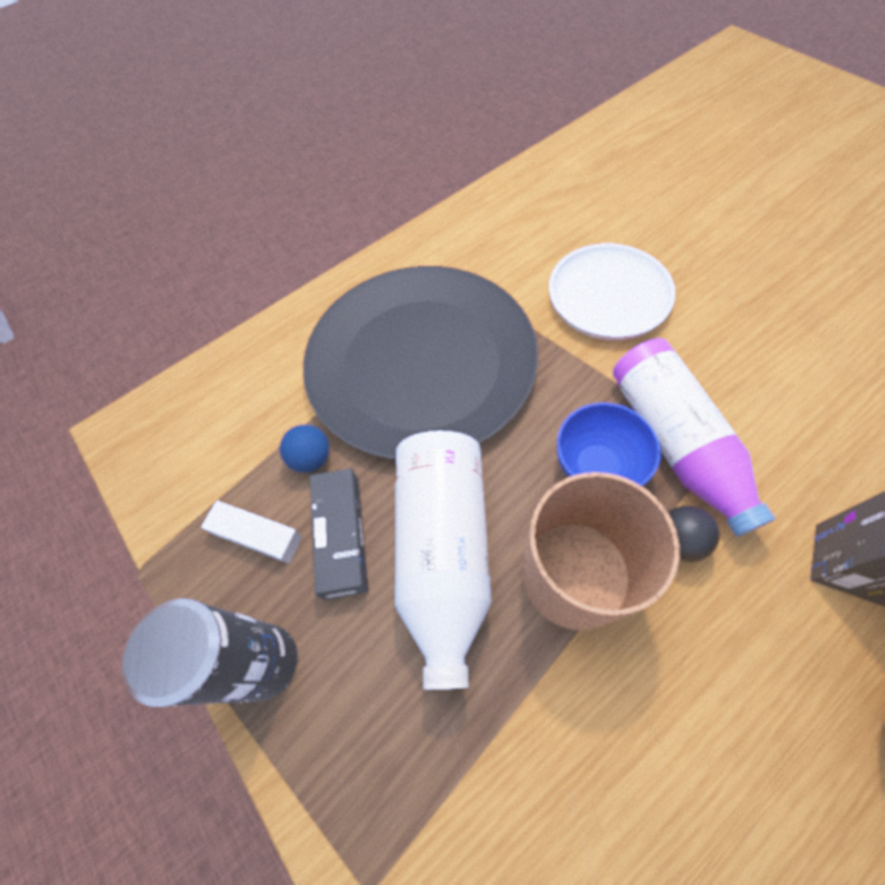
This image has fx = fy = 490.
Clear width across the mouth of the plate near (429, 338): 223 millimetres
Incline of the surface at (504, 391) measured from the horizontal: 21 degrees
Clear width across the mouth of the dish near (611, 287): 116 millimetres
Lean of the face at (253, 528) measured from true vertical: 90 degrees
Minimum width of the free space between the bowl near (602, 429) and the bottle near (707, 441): 7 millimetres
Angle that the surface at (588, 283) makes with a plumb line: 90 degrees
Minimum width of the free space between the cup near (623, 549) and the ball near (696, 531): 24 millimetres
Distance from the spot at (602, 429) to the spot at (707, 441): 84 millimetres
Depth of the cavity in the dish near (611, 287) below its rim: 15 millimetres
